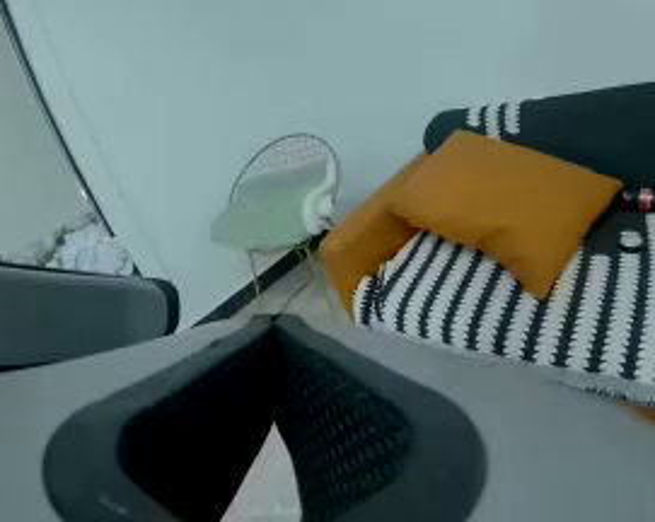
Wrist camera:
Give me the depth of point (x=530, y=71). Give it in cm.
Close to 94.7 centimetres.
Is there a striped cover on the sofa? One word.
Yes
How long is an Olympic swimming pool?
50 metres
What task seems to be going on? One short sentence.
The gripper may be heading toward the sofa area to pick up or tidy something, but the exact task isn't clear.
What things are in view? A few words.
Sofa, cushion, striped cover, wire-backed chair or table, gripper
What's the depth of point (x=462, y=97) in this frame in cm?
Point (x=462, y=97) sits about 114.6 centimetres away.
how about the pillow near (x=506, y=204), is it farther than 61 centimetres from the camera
yes
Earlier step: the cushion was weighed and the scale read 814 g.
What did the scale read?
814 g
